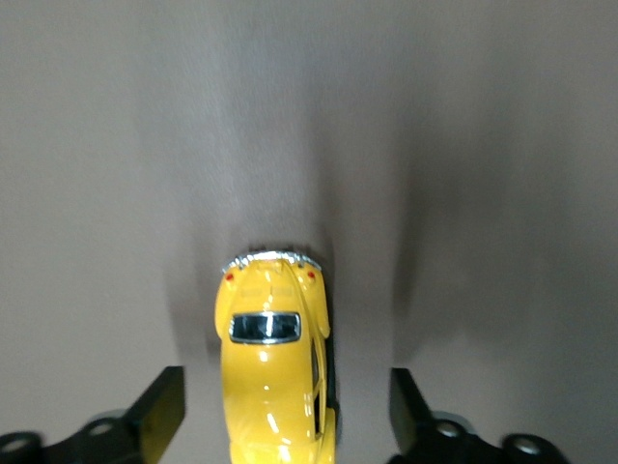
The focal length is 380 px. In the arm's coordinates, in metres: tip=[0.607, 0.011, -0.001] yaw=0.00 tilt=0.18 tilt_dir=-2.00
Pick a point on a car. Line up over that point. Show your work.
Car: at (275, 367)
Where the gripper would land: (288, 377)
Gap right in the picture ≈ 0.000 m
Gap up in the picture ≈ 0.021 m
Picture right, in the arm's axes = (cos(yaw), sin(yaw)) = (cos(0.00), sin(0.00)) = (1.000, 0.000)
Picture up, in the arm's axes = (-sin(yaw), cos(yaw)) = (0.000, 1.000)
Move = gap right × picture right + gap up × picture up = 0.000 × (1.000, 0.000) + 0.021 × (0.000, 1.000) = (0.000, 0.021) m
Goal = tip + move = (0.607, 0.011) + (0.000, 0.021) = (0.607, 0.032) m
Length of the move = √(0.000² + 0.021²) = 0.021 m
Lined up before moving (within 0.02 m)? 0.021 ≥ 0.02, so no
